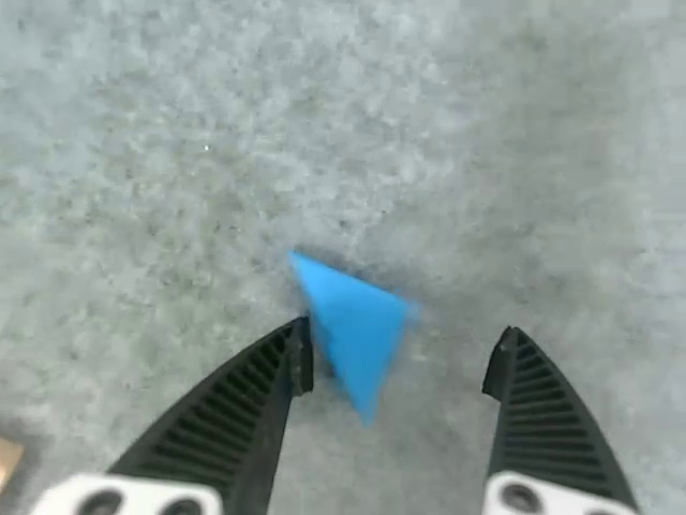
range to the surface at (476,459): 15.3 cm
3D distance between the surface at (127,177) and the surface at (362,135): 6.2 cm
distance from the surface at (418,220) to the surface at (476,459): 7.8 cm
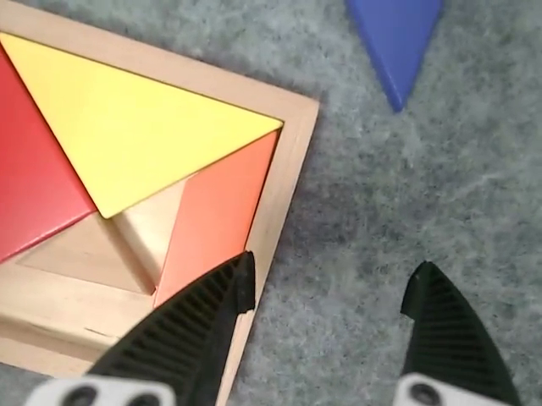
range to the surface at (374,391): 15.0 cm
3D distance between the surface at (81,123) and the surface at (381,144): 10.6 cm
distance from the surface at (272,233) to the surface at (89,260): 6.6 cm
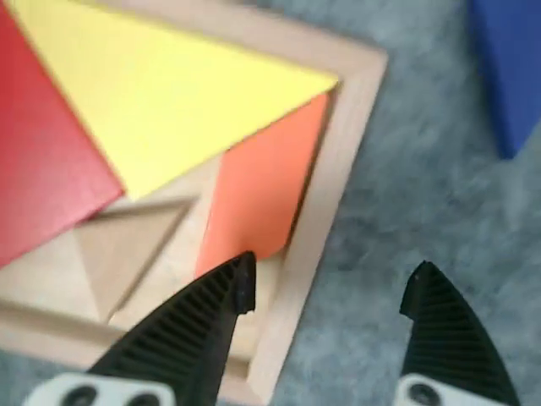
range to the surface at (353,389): 14.3 cm
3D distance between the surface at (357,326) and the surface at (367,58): 8.9 cm
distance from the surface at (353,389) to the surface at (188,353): 8.5 cm
